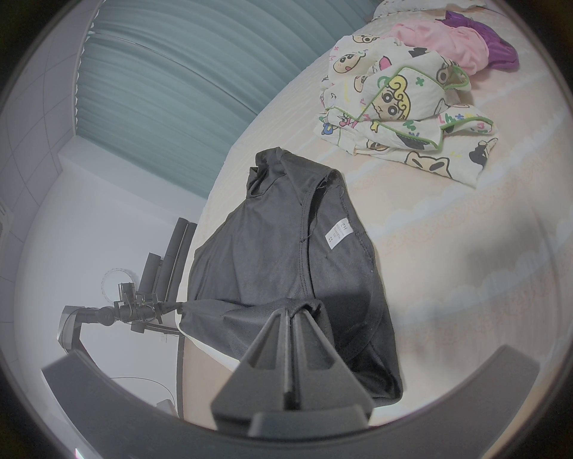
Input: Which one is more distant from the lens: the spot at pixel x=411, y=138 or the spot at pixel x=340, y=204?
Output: the spot at pixel x=340, y=204
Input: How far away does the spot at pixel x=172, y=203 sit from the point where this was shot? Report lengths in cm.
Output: 199 cm
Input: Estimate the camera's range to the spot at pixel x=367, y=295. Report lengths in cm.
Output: 11 cm
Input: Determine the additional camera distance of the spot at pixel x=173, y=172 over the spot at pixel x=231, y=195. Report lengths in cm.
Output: 136 cm
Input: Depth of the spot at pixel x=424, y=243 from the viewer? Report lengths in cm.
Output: 9 cm
